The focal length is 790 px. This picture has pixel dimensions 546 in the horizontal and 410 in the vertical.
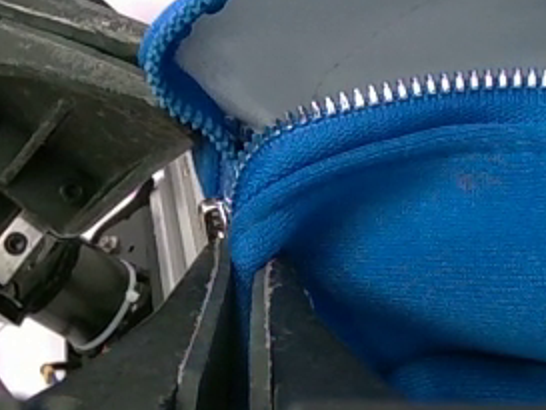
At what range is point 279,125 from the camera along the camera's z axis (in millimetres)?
137

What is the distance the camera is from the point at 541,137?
121 mm

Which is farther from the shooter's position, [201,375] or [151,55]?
[151,55]

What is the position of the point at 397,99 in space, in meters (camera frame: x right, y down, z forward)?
(0.020, -0.017, 0.128)

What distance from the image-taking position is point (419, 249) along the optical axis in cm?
12.5

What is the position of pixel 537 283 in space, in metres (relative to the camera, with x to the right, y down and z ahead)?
(0.039, 0.012, 0.117)

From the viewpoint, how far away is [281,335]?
0.10 meters

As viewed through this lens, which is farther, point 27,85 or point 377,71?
point 27,85

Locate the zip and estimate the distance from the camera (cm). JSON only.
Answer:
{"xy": [543, 81], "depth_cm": 12.3}

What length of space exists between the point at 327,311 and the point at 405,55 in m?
0.04

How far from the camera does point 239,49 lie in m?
0.14

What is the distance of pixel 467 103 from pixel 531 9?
0.059 feet

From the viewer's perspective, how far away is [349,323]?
0.13 metres

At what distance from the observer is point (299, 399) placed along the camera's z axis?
7.9 cm

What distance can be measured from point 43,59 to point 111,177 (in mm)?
39

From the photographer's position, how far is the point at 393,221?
0.13m

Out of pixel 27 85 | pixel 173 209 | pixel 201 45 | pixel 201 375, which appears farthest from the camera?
pixel 173 209
